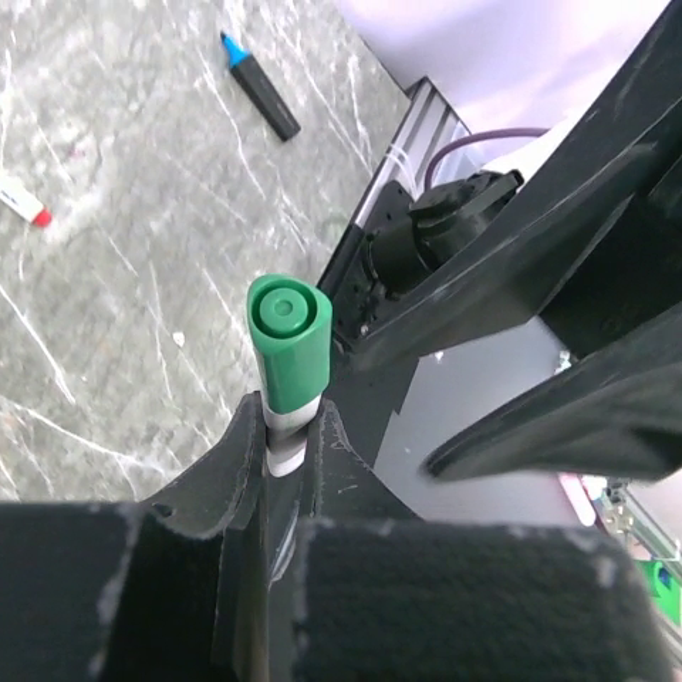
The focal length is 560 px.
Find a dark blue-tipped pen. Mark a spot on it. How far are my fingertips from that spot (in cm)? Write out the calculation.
Where the fingertips would meet: pixel (297, 410), depth ≈ 14.9 cm
Dark blue-tipped pen: pixel (246, 70), depth ≈ 45.9 cm
Ahead = object depth - fingertip depth = 45.9 - 14.9 = 31.0 cm
Right of the fingertips ≈ -5.4 cm
Down from the fingertips ≈ -24.5 cm
Total distance = sqrt(ahead^2 + right^2 + down^2) = sqrt(31.0^2 + (-5.4)^2 + (-24.5)^2) = 39.9 cm
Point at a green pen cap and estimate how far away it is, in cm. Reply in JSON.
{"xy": [290, 313], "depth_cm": 8.0}
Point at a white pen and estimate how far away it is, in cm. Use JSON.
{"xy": [16, 202], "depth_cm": 32.0}
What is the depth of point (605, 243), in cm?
16.5
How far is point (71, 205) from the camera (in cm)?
34.9
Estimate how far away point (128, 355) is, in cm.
35.1
